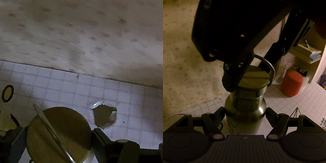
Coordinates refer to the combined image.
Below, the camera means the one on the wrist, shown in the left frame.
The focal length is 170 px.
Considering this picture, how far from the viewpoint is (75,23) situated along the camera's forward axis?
0.643 ft

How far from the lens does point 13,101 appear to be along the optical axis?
1.012 ft

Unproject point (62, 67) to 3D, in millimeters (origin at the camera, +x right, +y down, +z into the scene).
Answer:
(-36, -27, 320)

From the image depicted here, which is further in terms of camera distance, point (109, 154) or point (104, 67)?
point (104, 67)

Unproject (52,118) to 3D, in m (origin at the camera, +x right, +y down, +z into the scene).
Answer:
(-0.022, 0.028, 0.127)

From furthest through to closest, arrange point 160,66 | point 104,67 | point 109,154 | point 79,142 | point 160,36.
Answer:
point 104,67
point 160,66
point 160,36
point 79,142
point 109,154

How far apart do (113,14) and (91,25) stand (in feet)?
0.107

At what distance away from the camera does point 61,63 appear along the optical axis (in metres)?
0.307

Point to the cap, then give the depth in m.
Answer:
(60, 140), 0.120 m

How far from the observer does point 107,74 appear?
31.4 cm

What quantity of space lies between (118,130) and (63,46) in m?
0.170

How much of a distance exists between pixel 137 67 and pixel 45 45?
0.148 metres

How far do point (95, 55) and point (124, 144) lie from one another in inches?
7.17

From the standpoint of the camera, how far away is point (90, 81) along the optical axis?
32.5 centimetres

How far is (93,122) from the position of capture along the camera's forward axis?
0.296 meters

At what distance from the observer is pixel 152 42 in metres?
0.199

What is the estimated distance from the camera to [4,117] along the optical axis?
0.291 meters

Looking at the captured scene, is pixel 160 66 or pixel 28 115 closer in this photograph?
pixel 160 66
